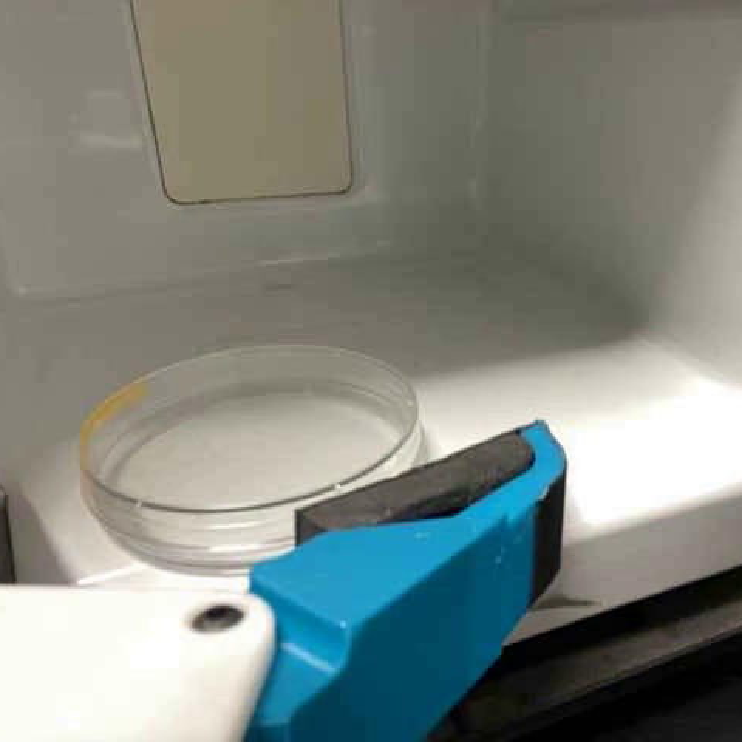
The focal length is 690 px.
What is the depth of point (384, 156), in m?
0.42
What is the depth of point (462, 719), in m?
0.19
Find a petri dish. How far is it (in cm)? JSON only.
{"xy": [201, 456], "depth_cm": 22.3}
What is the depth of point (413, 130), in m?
0.42
